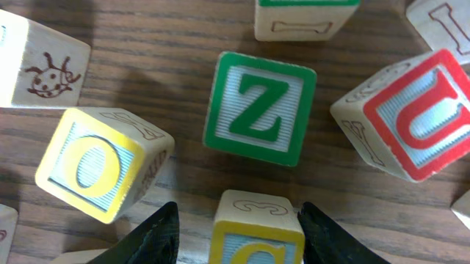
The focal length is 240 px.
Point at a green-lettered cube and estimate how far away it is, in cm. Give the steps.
Location: (263, 88)
Opposite edges: (210, 98), (307, 119)
Span in the image = sqrt((307 - 210)**2 + (119 - 98)**2) = 99 px
Physical span ~ 2.9 cm
Distance = focal length * physical span / span in the image = 240 * 2.9 / 99 = 7.0 cm
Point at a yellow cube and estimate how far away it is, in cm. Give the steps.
Location: (258, 237)
Opposite edges: (214, 226), (300, 226)
Span in the image = 300 - 214 = 86 px
Physical span ~ 2.7 cm
Distance = focal length * physical span / span in the image = 240 * 2.7 / 86 = 7.5 cm
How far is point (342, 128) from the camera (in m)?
0.098
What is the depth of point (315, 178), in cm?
10.2
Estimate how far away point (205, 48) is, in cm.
10.1
